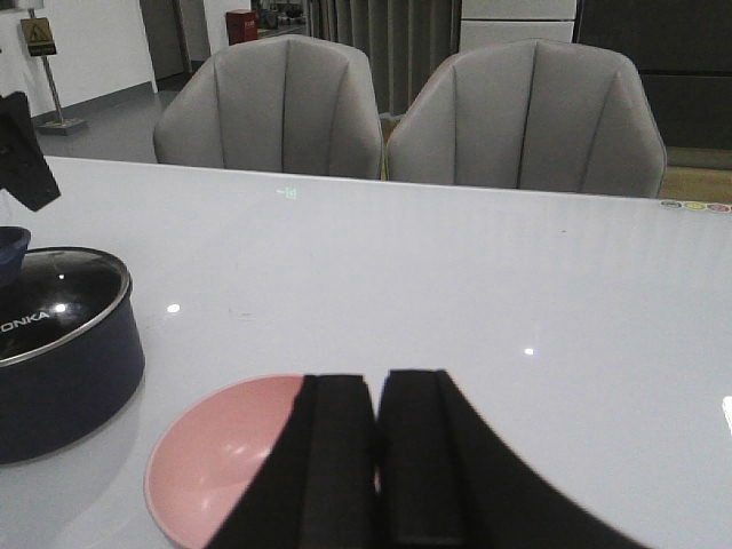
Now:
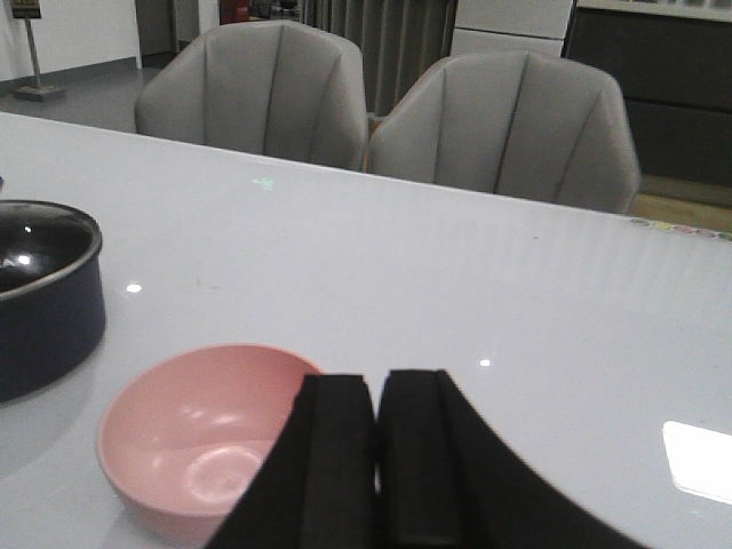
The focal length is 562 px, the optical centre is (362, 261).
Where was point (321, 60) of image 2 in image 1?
[330, 70]
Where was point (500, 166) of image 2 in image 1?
[520, 158]
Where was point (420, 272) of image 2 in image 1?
[448, 280]
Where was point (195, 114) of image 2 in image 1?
[211, 138]
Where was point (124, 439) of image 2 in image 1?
[170, 482]
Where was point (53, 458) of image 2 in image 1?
[104, 503]
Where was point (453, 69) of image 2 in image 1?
[462, 65]
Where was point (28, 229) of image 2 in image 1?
[61, 277]
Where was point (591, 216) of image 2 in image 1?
[619, 203]
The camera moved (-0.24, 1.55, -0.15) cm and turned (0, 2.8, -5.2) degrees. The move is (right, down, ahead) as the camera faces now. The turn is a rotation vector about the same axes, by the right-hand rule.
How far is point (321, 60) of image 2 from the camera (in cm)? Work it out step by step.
Match in image 1: (330, 70)
Lens distortion: small
With the camera's turn undone = (330, 70) rotated by (0, -2.8, 5.2) degrees = (320, 66)
Parallax in y = 66 - 60 = 6 px, too small to triangulate
Estimated depth ≈ 115.1 cm
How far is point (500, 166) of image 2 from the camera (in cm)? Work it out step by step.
Match in image 1: (520, 158)
Lens distortion: small
With the camera's turn undone = (520, 158) rotated by (0, -2.8, 5.2) degrees = (499, 173)
Parallax in y = 173 - 166 = 7 px, too small to triangulate
Estimated depth ≈ 113.4 cm
